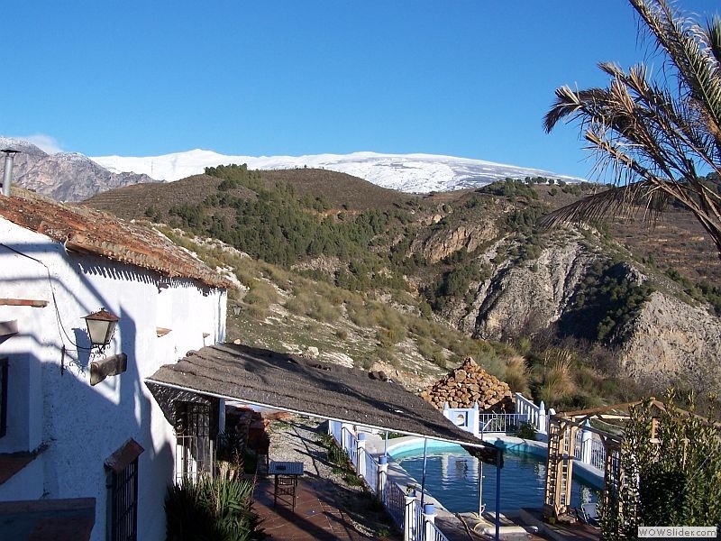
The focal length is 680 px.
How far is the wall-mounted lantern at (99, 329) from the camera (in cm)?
493.0
